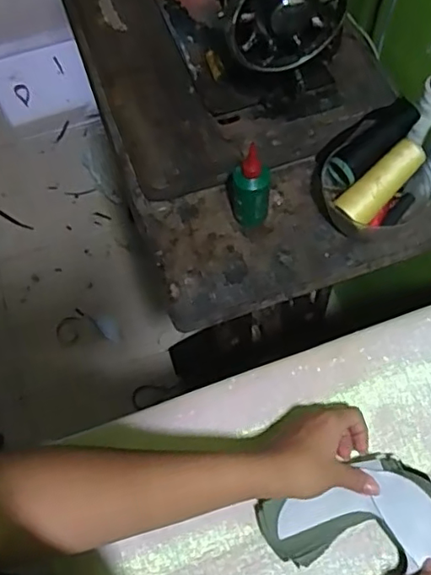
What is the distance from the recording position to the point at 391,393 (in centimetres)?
57.4

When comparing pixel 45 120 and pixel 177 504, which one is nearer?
pixel 177 504

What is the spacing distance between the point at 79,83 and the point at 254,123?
4.381 ft

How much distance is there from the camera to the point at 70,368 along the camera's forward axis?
142.7cm

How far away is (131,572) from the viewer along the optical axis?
515 mm

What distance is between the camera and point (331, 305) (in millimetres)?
1203

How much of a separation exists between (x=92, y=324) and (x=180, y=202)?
0.826 meters

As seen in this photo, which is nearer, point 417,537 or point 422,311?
point 417,537

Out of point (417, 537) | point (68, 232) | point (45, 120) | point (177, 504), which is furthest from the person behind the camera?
point (45, 120)

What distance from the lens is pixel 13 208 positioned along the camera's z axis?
1.644 meters

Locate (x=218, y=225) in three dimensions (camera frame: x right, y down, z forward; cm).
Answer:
(0.3, -7.5, 69.3)

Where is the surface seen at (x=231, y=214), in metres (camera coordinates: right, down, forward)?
(0.020, -0.090, 0.703)

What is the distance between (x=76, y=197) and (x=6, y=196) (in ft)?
0.635

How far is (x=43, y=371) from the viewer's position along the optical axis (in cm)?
143.2

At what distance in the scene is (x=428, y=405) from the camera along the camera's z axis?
57.0 cm

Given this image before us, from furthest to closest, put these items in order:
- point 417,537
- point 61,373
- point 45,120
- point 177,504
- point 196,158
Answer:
point 45,120
point 61,373
point 196,158
point 417,537
point 177,504

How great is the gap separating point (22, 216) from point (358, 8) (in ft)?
3.564

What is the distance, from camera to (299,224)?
68.6 cm

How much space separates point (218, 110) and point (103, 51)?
0.199 m

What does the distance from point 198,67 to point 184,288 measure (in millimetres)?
328

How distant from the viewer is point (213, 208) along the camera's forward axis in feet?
2.331

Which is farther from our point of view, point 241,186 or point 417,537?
point 241,186

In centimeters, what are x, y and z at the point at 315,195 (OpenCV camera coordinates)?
(12.3, -11.4, 70.5)
